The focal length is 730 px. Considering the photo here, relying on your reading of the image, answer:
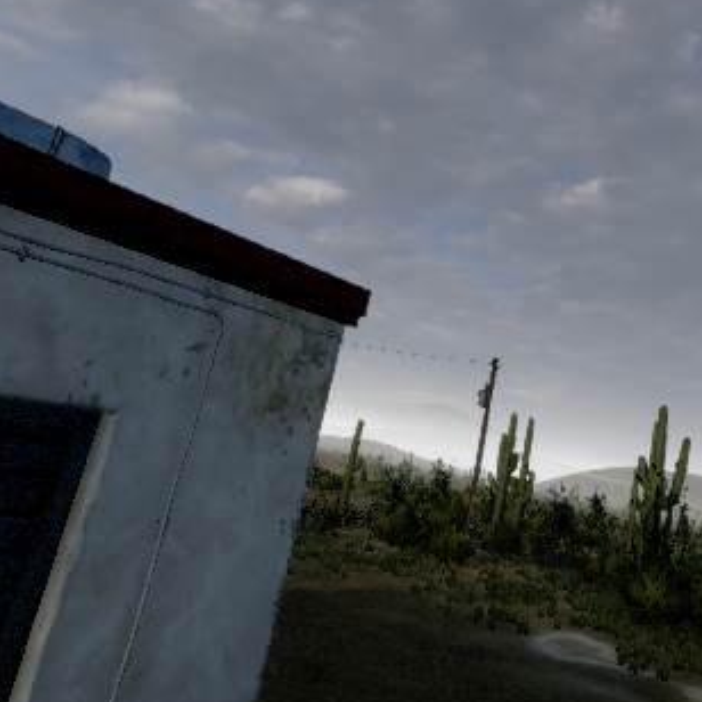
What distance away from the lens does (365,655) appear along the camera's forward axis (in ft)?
48.0

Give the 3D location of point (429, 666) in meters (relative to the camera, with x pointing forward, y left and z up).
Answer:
(14.60, -1.61, -5.68)

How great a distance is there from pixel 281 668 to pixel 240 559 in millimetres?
9001

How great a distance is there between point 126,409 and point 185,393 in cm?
33

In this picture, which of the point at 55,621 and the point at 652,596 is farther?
the point at 652,596

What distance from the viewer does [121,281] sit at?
12.8ft

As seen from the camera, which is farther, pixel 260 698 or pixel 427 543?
pixel 427 543

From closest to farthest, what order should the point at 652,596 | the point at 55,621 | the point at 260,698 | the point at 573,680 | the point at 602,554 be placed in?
the point at 55,621 < the point at 260,698 < the point at 573,680 < the point at 652,596 < the point at 602,554

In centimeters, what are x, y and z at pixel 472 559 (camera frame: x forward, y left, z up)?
(3119, -523, -829)

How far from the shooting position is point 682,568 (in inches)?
1361

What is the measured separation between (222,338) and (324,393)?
0.89 m

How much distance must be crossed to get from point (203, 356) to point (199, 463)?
0.58 metres

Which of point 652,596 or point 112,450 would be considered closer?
point 112,450

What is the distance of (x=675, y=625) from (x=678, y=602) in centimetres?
226

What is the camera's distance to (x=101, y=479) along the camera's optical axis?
398 centimetres

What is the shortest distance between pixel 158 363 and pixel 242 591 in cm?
147

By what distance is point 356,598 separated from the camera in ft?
66.9

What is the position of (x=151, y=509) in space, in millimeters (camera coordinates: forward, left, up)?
(4196, 966, -764)

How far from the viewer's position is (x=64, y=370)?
3784mm

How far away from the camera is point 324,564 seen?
2390 cm

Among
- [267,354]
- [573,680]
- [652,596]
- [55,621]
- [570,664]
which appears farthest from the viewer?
[652,596]

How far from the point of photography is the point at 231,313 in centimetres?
440

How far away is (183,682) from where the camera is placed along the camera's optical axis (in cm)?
446
